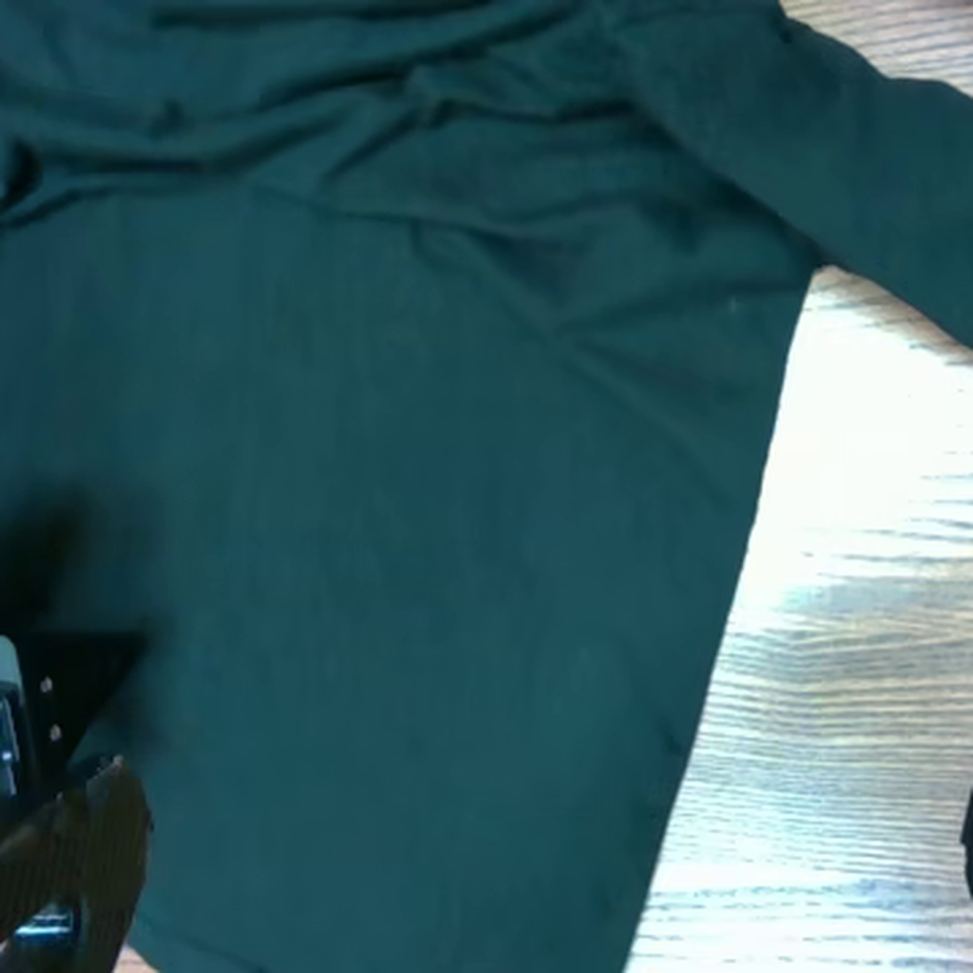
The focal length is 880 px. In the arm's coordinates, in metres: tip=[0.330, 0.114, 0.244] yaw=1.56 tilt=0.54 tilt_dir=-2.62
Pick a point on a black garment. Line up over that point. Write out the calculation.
Black garment: at (374, 255)
Going straight down, the gripper lands at: (748, 595)
Error right in the image ≈ -0.164 m
Error up in the image ≈ 0.145 m
Image right, in the arm's axes = (cos(yaw), sin(yaw)) = (cos(1.56), sin(1.56)) = (0.011, 1.000)
Image up, in the arm's axes = (-sin(yaw), cos(yaw)) = (-1.000, 0.011)
Move = error right × image right + error up × image up = -0.164 × (0.011, 1.000) + 0.145 × (-1.000, 0.011) = (-0.147, -0.162) m
Target = tip + move = (0.330, 0.114) + (-0.147, -0.162) = (0.183, -0.048) m
Length of the move = √((-0.147)² + (-0.162)²) = 0.219 m
Lined up to begin with (within 0.02 m)? 0.219 ≥ 0.02, so no
